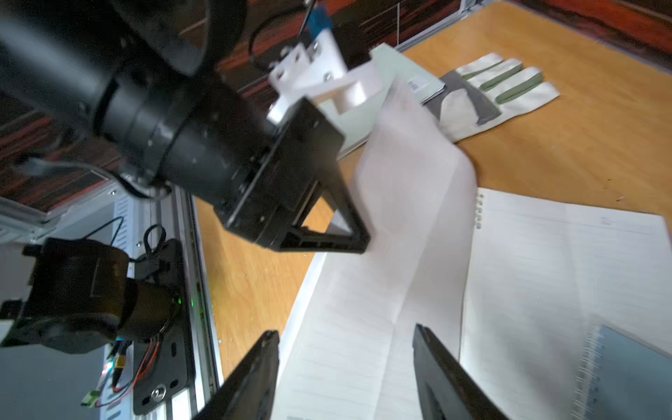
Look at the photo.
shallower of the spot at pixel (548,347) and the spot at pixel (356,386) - The spot at pixel (356,386)
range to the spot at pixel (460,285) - 257 millimetres
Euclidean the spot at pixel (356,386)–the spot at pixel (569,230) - 279 millimetres
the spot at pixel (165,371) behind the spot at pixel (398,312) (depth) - 82 millimetres
